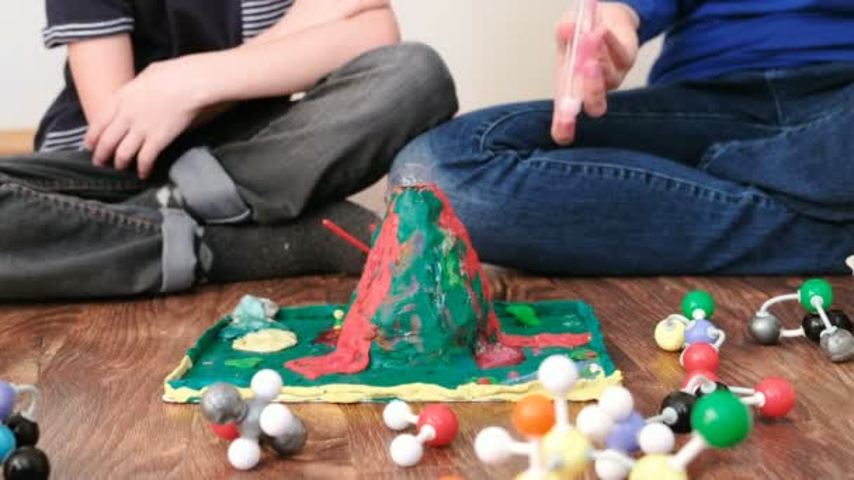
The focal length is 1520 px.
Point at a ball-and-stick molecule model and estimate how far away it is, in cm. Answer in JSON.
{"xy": [253, 420], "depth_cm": 86.4}
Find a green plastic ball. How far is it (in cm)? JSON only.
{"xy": [722, 418], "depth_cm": 74.2}
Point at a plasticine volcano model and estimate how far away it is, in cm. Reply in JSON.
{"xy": [402, 329], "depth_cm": 99.2}
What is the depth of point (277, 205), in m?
1.365
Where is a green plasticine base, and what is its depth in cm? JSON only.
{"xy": [388, 374], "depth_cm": 98.6}
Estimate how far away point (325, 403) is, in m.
0.956
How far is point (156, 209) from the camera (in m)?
1.346
